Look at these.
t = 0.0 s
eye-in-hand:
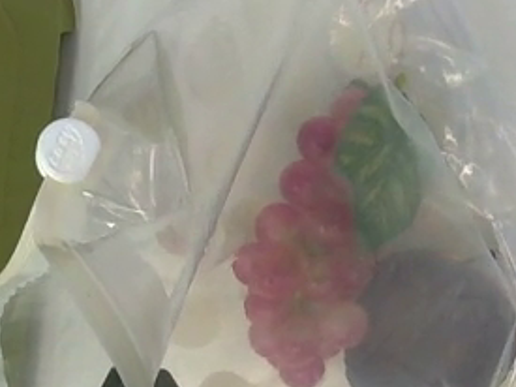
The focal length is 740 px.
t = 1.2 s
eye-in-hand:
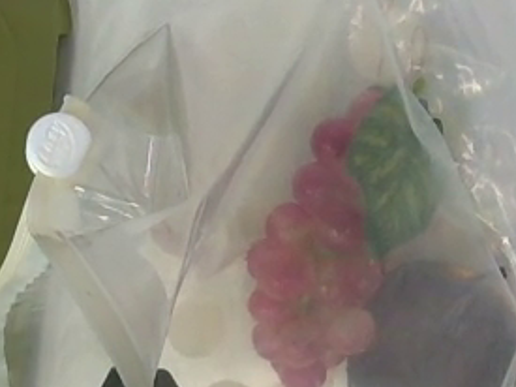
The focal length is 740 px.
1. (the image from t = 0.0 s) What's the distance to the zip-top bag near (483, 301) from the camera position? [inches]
I'd estimate 12.1 inches.
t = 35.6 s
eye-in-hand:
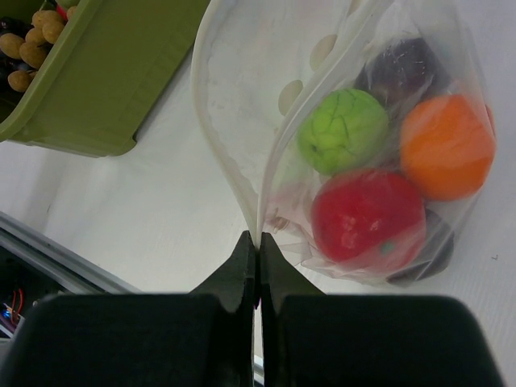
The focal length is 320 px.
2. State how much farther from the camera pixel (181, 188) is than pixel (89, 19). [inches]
Close to 5.0 inches.
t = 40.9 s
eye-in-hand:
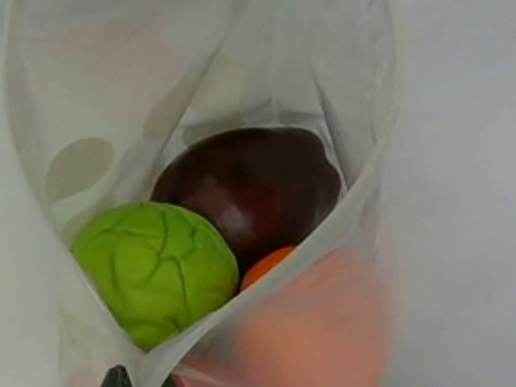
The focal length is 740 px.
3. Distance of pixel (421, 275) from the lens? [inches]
The depth is 16.0 inches.
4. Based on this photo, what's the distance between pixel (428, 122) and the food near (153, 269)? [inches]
Looks like 11.5 inches.
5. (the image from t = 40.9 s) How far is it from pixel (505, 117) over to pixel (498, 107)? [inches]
roughly 0.3 inches
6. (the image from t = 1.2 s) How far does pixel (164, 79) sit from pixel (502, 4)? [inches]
The distance is about 5.7 inches.
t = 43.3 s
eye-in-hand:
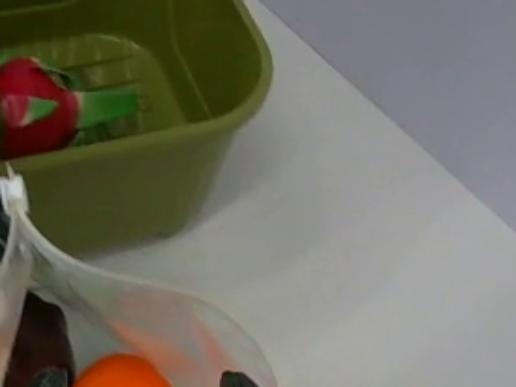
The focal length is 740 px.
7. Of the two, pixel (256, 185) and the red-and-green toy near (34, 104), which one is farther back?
pixel (256, 185)
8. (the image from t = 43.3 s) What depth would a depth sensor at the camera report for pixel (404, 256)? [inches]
Depth: 26.9 inches.
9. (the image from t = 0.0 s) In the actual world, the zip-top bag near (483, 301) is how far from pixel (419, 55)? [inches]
It comes to 4.1 inches.
